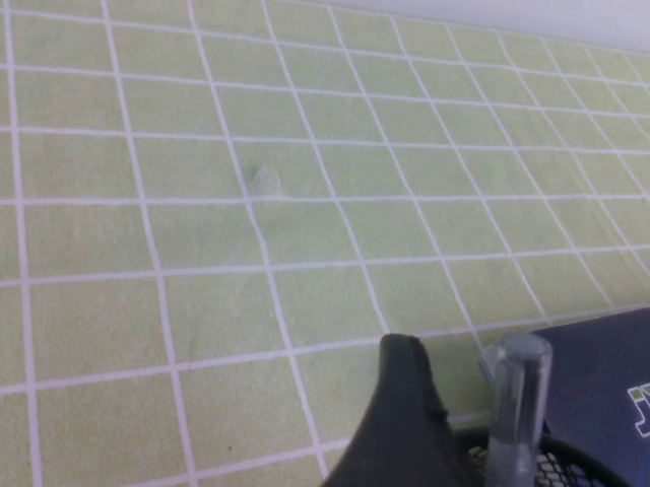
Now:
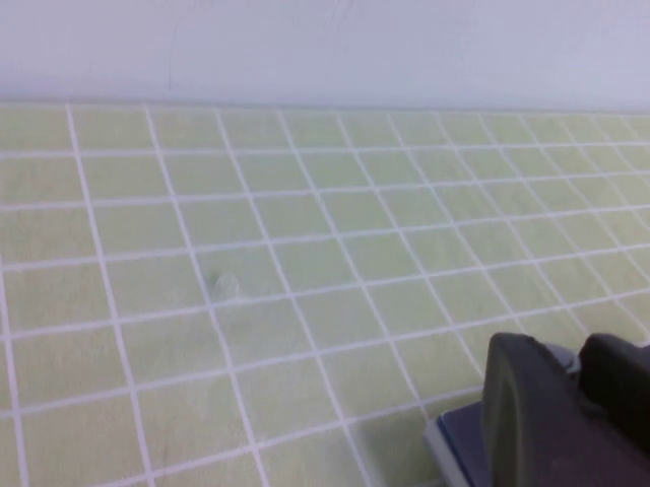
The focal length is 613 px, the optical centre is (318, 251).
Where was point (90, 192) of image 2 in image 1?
[120, 63]
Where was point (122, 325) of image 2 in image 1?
[149, 206]
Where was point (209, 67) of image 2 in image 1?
out of view
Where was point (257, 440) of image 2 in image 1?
[294, 345]
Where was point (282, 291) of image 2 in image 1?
[327, 194]
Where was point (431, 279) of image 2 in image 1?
[488, 202]
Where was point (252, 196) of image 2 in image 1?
[297, 92]
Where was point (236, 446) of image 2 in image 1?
[270, 349]
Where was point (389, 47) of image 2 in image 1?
out of view
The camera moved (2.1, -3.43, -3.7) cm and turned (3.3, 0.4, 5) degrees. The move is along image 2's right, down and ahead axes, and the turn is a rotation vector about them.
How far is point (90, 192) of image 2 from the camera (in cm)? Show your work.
In image 1: (120, 63)
Lens distortion: small
With the camera's turn undone = (120, 63) rotated by (-3.3, -0.4, -5) degrees = (104, 118)
Disparity in y = 118 - 192 = -74 px
Pixels from centre = 118 - 251 = -133 px
Depth = (focal length * move down - pixels from centre * move ahead) / disparity = (613 * (-3.43) - (-133) * (-3.7)) / (-74) = (-2102.59 - 492.1) / (-74) = -2594.69 / (-74) = 35.1 cm
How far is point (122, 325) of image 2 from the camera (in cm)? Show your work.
In image 1: (149, 206)
Lens distortion: small
With the camera's turn undone = (149, 206) rotated by (-3.3, -0.4, -5) degrees = (143, 256)
Disparity in y = 256 - 325 = -69 px
Pixels from centre = 256 - 251 = 5 px
Depth = (focal length * move down - pixels from centre * move ahead) / disparity = (613 * (-3.43) - 5 * (-3.7)) / (-69) = (-2102.59 - (-18.5)) / (-69) = -2084.09 / (-69) = 30.2 cm
